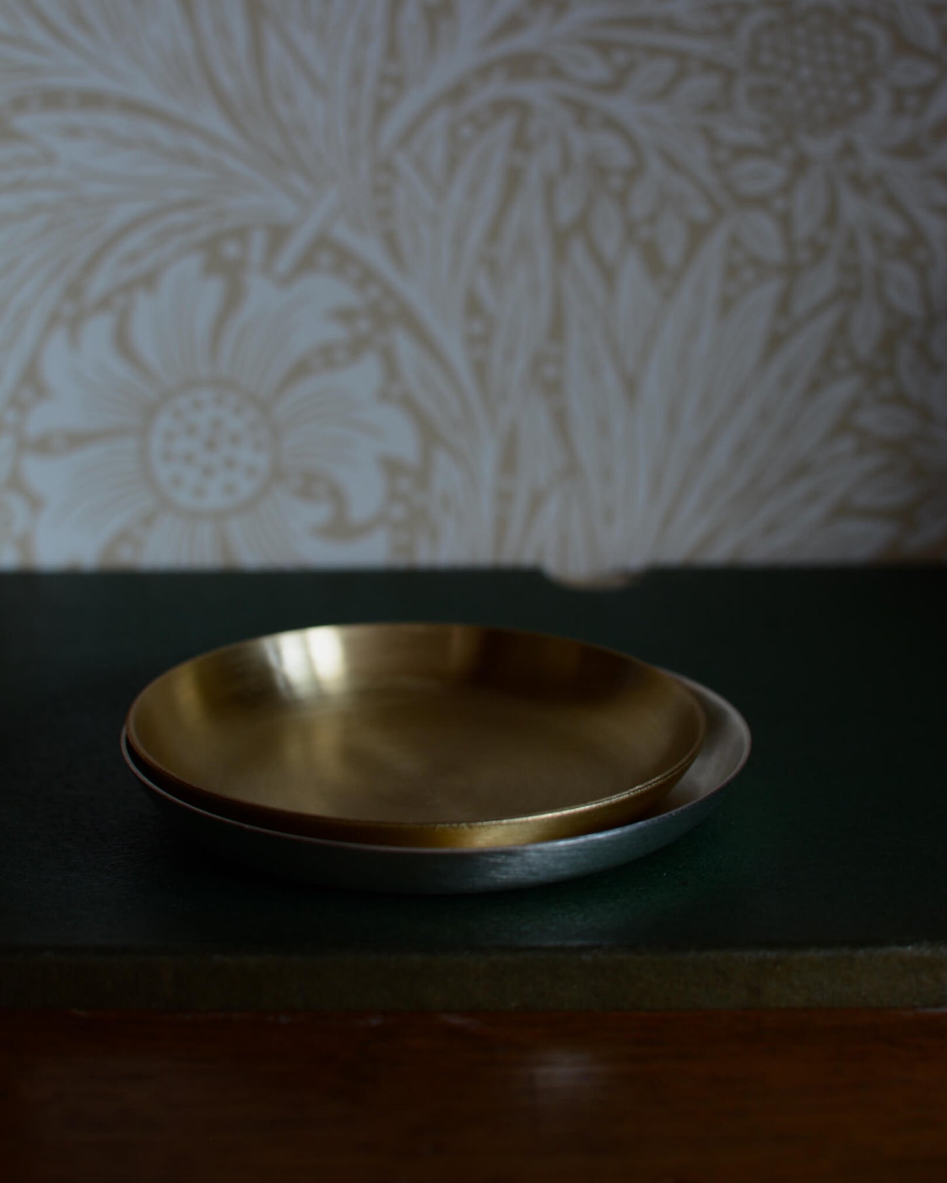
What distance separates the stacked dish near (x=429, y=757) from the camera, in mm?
433

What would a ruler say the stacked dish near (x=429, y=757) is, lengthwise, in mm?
162

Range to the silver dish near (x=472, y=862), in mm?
356

